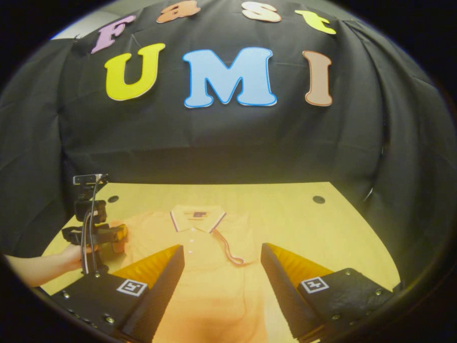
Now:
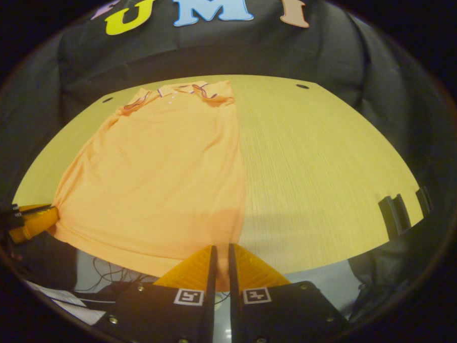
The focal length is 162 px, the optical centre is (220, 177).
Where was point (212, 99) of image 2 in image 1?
[236, 262]
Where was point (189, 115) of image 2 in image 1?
[217, 283]
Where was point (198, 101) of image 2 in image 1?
[221, 256]
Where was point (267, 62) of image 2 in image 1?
[283, 166]
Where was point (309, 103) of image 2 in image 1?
[327, 237]
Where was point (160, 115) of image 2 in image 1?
[184, 275]
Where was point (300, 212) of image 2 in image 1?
out of view
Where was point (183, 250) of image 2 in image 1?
out of view
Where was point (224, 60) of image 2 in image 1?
[239, 166]
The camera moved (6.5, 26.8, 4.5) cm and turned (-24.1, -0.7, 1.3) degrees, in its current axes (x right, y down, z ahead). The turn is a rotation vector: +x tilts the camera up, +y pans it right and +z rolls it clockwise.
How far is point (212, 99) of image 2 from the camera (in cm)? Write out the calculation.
Same point in image 1: (236, 262)
Lens distortion: too large to triangulate
Depth ≈ 32.8 cm
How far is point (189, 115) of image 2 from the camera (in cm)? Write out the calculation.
Same point in image 1: (217, 283)
Lens distortion: too large to triangulate
Depth ≈ 31.1 cm
